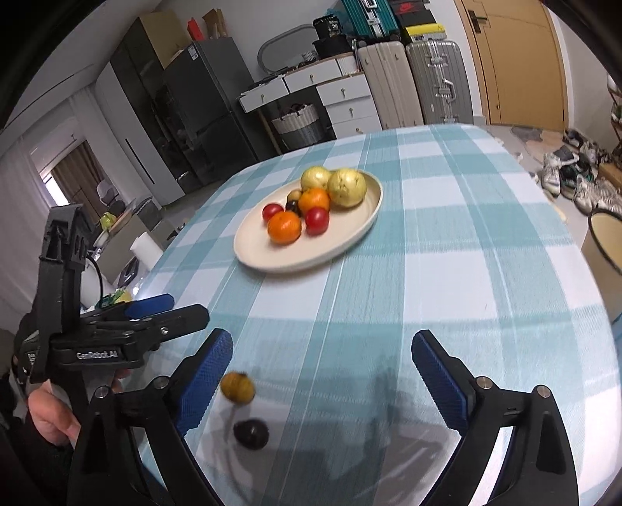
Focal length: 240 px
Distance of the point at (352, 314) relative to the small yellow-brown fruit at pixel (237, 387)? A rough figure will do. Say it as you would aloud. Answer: Ten centimetres.
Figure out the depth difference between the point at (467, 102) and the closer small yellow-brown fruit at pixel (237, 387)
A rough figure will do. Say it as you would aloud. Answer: Eighty-one centimetres.
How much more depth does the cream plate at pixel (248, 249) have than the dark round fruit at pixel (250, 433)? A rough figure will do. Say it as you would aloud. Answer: Sixteen centimetres.
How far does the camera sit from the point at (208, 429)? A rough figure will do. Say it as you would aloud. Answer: Fifteen centimetres.
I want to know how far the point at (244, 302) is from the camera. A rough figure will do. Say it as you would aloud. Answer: Twenty-four centimetres.
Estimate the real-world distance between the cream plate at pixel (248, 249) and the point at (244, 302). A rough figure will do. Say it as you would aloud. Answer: Eight centimetres.
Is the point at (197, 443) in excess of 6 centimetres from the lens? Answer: Yes.
